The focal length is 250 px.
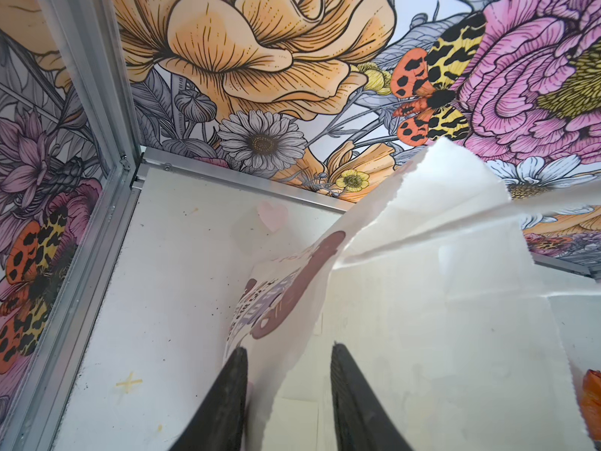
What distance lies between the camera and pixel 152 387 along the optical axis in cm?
27.2

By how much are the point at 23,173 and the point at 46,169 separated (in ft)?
0.095

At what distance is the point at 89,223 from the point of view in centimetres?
33.7

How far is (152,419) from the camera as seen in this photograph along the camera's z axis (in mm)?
264

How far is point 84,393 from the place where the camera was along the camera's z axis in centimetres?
24.9

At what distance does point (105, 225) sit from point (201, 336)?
0.194 m

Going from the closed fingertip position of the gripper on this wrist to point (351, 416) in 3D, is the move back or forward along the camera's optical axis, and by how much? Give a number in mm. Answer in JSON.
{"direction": "back", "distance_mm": 25}

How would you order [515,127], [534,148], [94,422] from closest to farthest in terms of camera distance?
1. [94,422]
2. [515,127]
3. [534,148]

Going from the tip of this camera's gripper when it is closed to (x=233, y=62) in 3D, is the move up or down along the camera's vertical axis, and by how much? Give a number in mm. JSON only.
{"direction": "up", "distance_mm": 212}

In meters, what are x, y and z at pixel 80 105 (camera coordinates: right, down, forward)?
(-0.240, -0.122, 0.262)

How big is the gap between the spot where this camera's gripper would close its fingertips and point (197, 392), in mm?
256

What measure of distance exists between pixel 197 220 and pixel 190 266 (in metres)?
0.062

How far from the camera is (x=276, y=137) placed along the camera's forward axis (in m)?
0.359

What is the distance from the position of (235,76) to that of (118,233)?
0.772ft

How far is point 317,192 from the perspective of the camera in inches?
18.93

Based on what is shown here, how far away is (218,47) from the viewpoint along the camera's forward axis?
9.92 inches

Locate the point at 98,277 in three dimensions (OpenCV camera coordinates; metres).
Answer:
(-0.247, 0.060, 0.302)

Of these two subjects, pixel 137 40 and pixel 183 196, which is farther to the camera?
pixel 183 196

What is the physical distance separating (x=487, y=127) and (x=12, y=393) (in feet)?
1.995

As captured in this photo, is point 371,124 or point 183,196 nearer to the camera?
point 371,124

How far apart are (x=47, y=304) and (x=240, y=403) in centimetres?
34.2

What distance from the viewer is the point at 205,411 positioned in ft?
0.219

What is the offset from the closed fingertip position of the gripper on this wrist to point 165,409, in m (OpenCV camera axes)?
(-0.141, 0.135, 0.175)

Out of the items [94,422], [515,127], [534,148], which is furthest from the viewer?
[534,148]

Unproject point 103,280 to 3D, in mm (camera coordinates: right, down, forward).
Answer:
(-235, 60, 293)

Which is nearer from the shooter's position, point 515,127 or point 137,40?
point 137,40

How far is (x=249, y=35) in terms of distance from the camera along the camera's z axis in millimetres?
241
